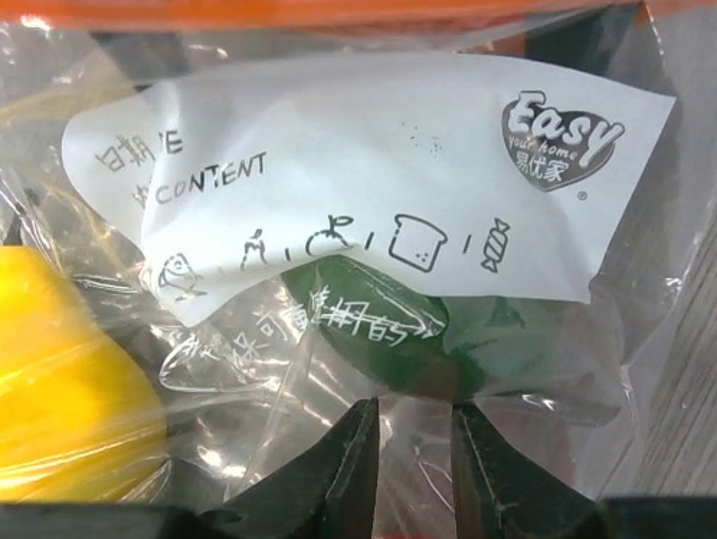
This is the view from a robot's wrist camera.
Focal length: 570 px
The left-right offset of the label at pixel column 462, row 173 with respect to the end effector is one centimetre right.
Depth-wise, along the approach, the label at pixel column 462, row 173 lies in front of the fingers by two centimetres.
